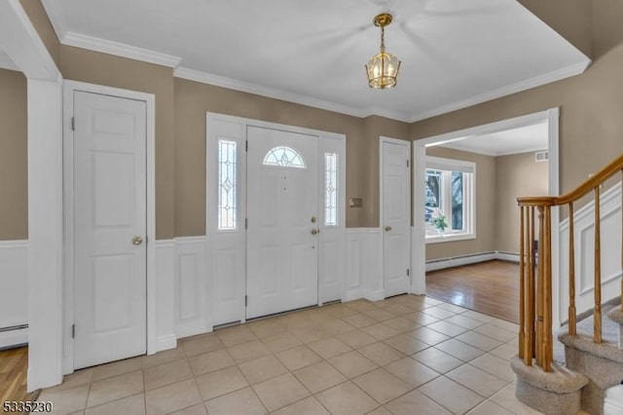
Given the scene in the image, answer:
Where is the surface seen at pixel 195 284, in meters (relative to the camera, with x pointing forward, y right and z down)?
(2.95, -1.16, 0.77)

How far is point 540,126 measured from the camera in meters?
4.74

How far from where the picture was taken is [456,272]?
5.79 m

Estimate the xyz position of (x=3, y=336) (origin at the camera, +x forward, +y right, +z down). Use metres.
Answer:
(2.64, -2.74, 1.15)

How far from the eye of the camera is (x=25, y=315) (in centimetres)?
273

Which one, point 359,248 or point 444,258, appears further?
point 444,258

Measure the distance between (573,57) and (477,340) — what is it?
2.73 m

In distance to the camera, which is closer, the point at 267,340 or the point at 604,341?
the point at 604,341

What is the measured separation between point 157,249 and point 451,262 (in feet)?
18.4

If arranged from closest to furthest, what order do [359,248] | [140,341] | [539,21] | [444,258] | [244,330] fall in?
[539,21]
[140,341]
[244,330]
[359,248]
[444,258]

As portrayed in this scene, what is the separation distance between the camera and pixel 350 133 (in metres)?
4.11

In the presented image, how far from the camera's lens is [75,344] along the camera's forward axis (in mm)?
2312

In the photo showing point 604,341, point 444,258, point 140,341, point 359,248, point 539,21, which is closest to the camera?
point 604,341

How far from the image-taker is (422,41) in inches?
94.7

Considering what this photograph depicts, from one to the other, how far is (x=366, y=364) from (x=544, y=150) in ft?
21.2

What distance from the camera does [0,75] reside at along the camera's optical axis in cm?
267

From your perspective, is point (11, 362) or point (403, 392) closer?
point (403, 392)

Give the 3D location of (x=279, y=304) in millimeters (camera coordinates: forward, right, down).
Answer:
(3523, -376, 1150)

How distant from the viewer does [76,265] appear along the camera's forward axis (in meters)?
2.32

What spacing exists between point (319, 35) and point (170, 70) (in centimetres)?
138

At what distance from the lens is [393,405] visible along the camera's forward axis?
6.31 feet

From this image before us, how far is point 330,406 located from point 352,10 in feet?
8.66

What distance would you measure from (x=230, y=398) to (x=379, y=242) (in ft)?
8.90
